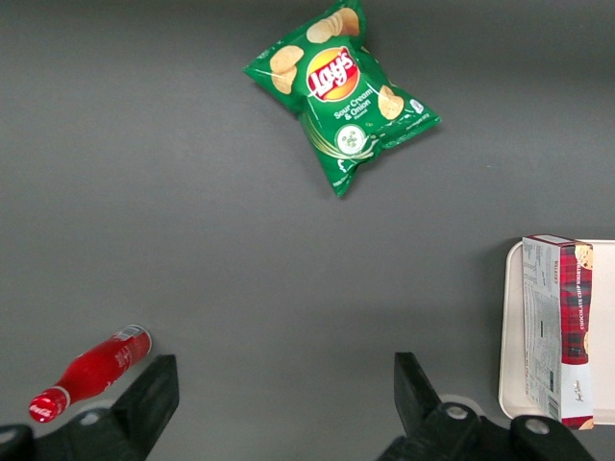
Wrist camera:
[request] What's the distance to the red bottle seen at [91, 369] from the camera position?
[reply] Approximately 41.9 cm.
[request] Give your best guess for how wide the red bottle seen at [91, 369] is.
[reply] Approximately 5.1 cm.
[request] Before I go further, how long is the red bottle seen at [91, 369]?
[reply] Approximately 18.2 cm.
